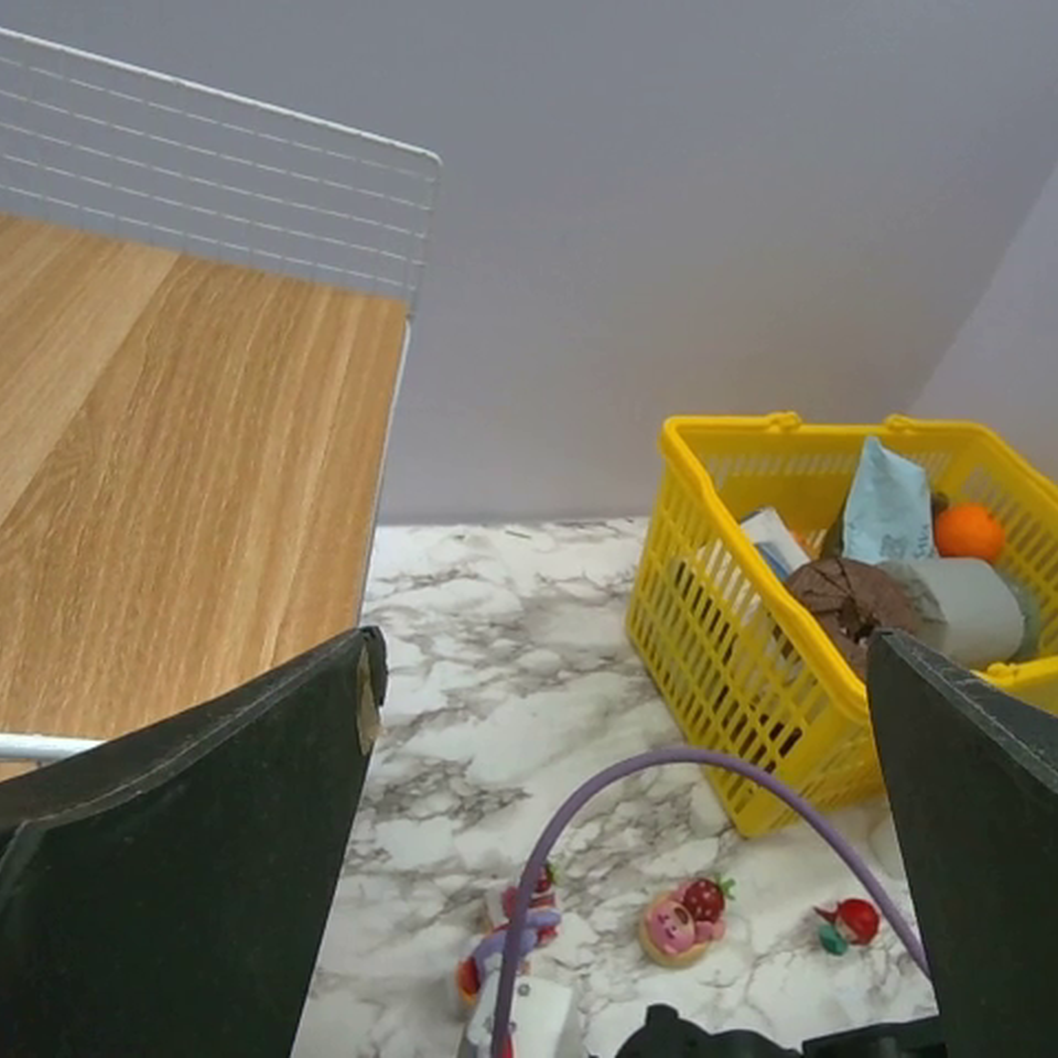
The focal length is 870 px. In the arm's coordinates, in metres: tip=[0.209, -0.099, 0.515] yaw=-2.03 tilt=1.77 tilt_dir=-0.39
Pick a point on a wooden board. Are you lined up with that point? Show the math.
Wooden board: pixel (170, 417)
Going straight down, the gripper lands at: (506, 903)
Gap right in the image ≈ -0.136 m
Gap up in the image ≈ 0.144 m
Image right, in the arm's axes = (cos(yaw), sin(yaw)) = (cos(-2.03), sin(-2.03)) = (-0.443, -0.896)
Image up, in the arm's axes = (-sin(yaw), cos(yaw)) = (0.896, -0.443)
Move = gap right × image right + gap up × image up = -0.136 × (-0.443, -0.896) + 0.144 × (0.896, -0.443) = (0.189, 0.058) m
Goal = tip + move = (0.209, -0.099) + (0.189, 0.058) = (0.398, -0.041) m
Length of the move = √(0.189² + 0.058²) = 0.198 m
Lined up (within 0.02 m)? 0.198 ≥ 0.02, so no
